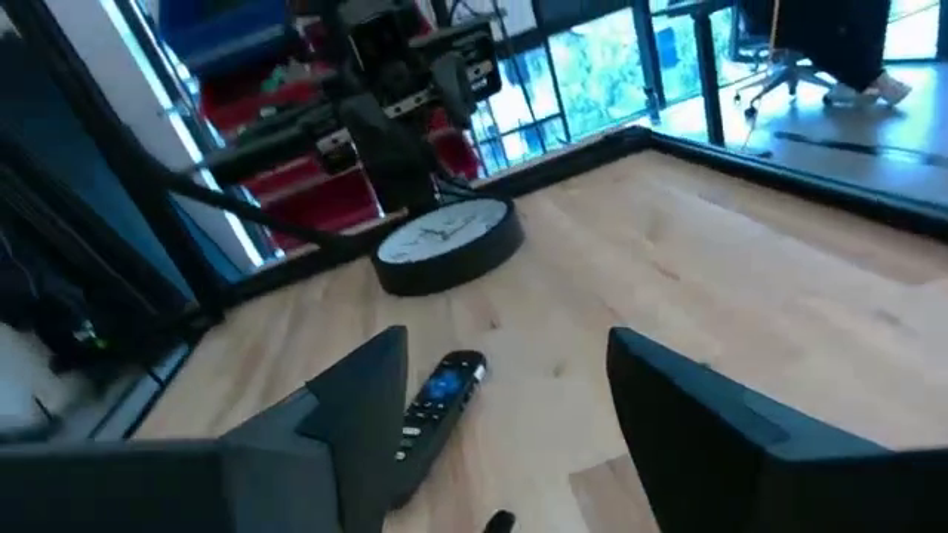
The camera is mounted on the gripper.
sideways alignment to the remote at (436, 400) - 0.038 meters left
required vertical end effector shift to the remote at (436, 400), wrist frame - 0.159 meters down
measured depth of the remote at (436, 400) - 0.354 meters
